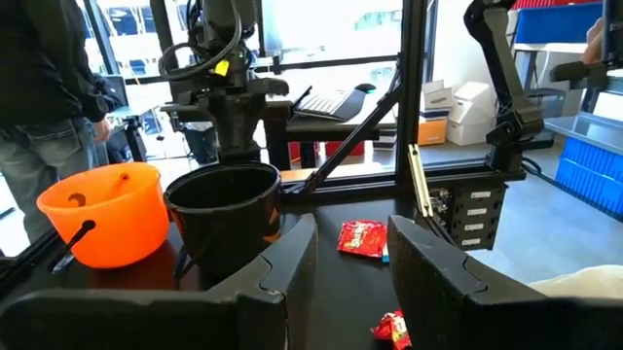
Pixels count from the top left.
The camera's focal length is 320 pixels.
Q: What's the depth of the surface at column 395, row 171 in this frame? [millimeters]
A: 701 mm
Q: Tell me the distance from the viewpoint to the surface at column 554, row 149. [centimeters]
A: 287.3 cm
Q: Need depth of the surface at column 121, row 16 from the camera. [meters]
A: 2.840 m
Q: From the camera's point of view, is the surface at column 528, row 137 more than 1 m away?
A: no
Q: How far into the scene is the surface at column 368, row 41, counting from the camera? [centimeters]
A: 315.8 cm
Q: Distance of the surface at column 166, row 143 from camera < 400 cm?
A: yes
